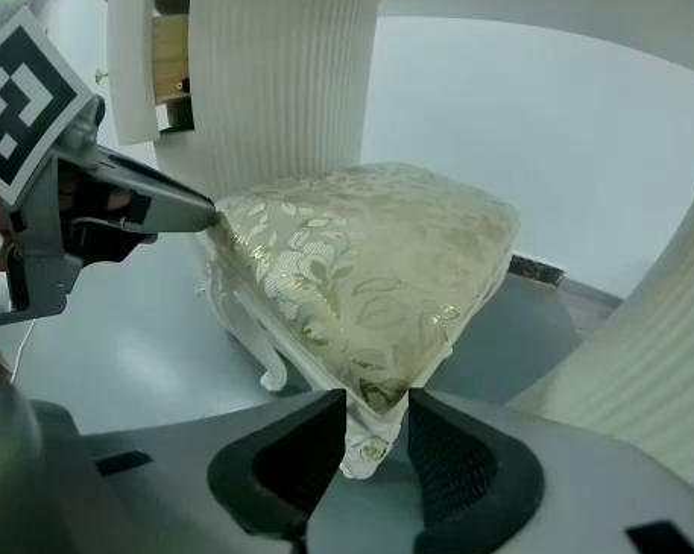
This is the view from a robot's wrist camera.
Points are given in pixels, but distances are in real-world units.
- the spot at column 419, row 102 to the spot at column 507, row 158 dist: 37.4 cm
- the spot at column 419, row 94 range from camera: 63.7 cm
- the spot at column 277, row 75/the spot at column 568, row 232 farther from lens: the spot at column 568, row 232
